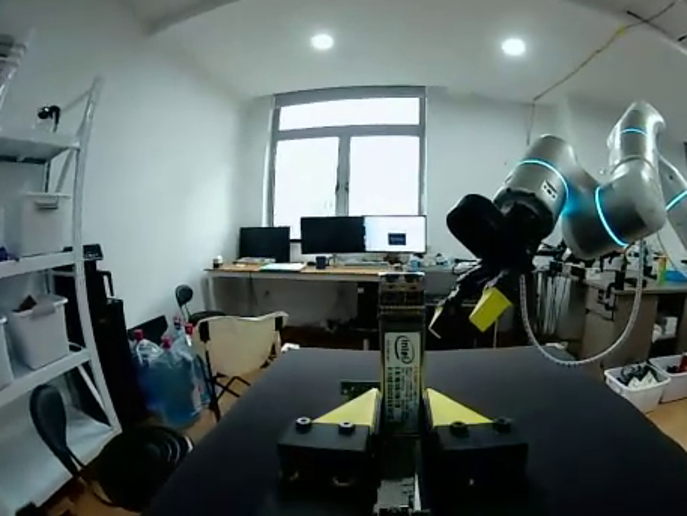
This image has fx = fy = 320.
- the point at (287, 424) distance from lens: 42.6 cm.
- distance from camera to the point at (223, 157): 302.3 cm.
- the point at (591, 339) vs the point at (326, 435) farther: The point at (591, 339).
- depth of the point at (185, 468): 30.4 cm.
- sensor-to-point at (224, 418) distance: 43.6 cm.
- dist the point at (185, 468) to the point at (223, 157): 319.5 cm.
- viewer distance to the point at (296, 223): 346.5 cm.
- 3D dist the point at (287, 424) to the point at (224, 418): 10.9 cm.
